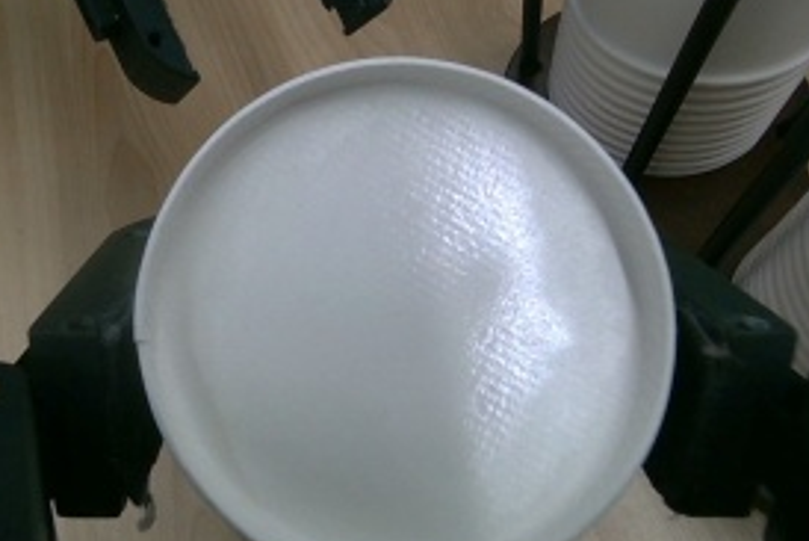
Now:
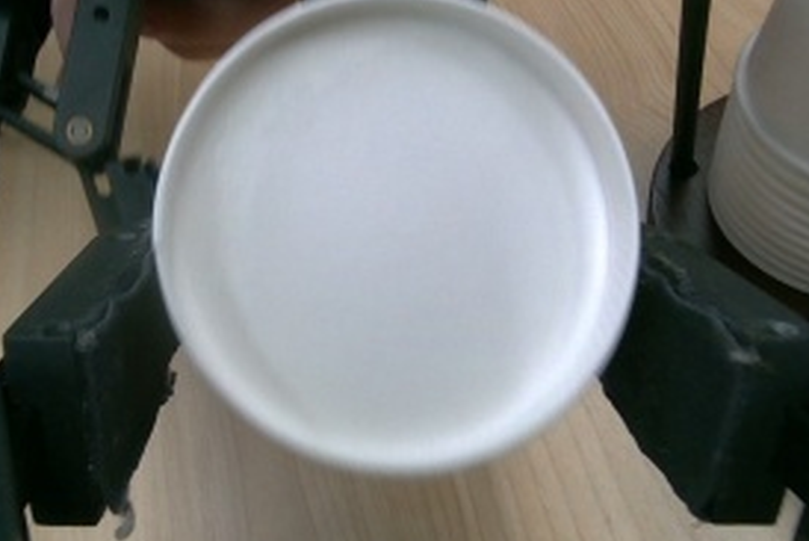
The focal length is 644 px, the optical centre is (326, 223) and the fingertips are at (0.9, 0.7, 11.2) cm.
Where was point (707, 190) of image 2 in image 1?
[547, 84]
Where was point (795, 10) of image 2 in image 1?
out of view
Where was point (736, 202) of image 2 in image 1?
[567, 90]
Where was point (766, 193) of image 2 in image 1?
[586, 81]
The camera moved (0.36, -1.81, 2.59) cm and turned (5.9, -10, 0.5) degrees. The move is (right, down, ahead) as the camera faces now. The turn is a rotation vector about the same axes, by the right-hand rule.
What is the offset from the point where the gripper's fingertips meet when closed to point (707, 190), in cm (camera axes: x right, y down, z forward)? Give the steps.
In image 1: (547, 84)
Lens distortion: small
Corrected for the turn = (547, 84) rotated by (-5.9, 10, -0.5) degrees = (676, 142)
Disparity in y = 142 - 190 = -48 px
Pixels from centre = 142 - 223 = -81 px
Depth = (focal length × move down - pixels from centre × move ahead) / disparity = (644 × (-1.81) - (-81) × 2.59) / (-48) = (-1165.64 - (-209.79)) / (-48) = -955.85 / (-48) = 19.9 cm
Right of the camera = (x - centre x) × depth / focal length = (707 - 326) × 19.9 / 644 = 11.8 cm
Down from the camera = (y - centre y) × depth / focal length = (190 - 223) × 19.9 / 644 = -1.0 cm
From the fingertips = (right, down, depth) - fingertips = (11.8, -1.0, 19.9) - (0.9, 0.7, 11.2) = (10.9, -1.7, 8.7) cm
Between the fingers? no
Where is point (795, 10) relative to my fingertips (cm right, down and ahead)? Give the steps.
In image 1: out of view, so can't triangulate
Depth ≈ 14.4 cm
Right of the camera = (x - centre x) × depth / focal length = (795 - 326) × 14.4 / 644 = 10.5 cm
Down from the camera = (y - centre y) × depth / focal length = (10 - 223) × 14.4 / 644 = -4.8 cm
From the fingertips = (right, down, depth) - fingertips = (10.5, -4.8, 14.4) - (0.9, 0.7, 11.2) = (9.6, -5.5, 3.2) cm
Between the fingers? no
